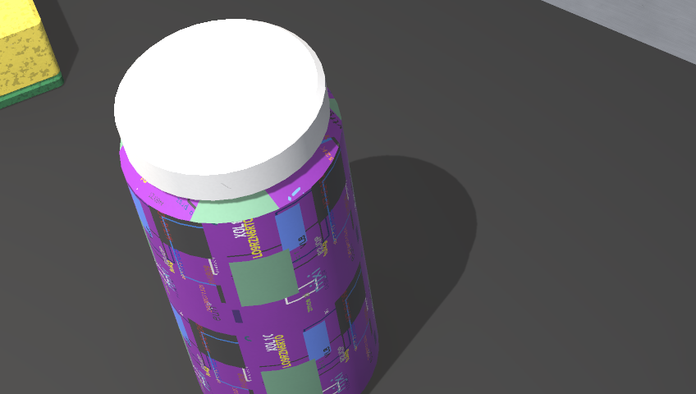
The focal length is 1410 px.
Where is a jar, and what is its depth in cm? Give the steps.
Position in the image: (249, 208)
Opposite edges: (144, 231), (354, 195)
Span in pixels = √((354 − 144)² + (231 − 195)²) = 213 px
Real span ≈ 6.5 cm
Distance = focal length × real span / span in pixels = 1410 × 6.5 / 213 = 43.0 cm
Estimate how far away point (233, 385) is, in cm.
47.1
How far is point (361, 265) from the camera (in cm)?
46.2
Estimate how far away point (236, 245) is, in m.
0.409
